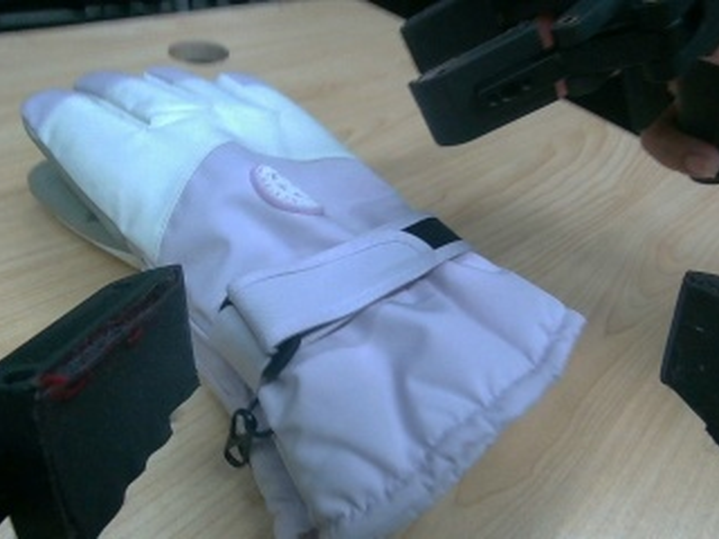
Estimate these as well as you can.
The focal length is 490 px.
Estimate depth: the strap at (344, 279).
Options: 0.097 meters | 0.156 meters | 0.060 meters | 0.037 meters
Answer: 0.156 meters
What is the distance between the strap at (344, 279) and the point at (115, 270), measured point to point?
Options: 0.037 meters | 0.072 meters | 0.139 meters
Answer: 0.139 meters
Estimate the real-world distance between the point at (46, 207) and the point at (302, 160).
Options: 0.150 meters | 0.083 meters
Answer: 0.150 meters
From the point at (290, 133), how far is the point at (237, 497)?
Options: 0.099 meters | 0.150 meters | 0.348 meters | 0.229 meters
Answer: 0.150 meters
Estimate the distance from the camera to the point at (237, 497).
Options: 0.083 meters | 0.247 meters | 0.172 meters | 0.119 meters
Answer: 0.172 meters
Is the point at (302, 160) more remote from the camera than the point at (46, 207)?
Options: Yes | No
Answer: No
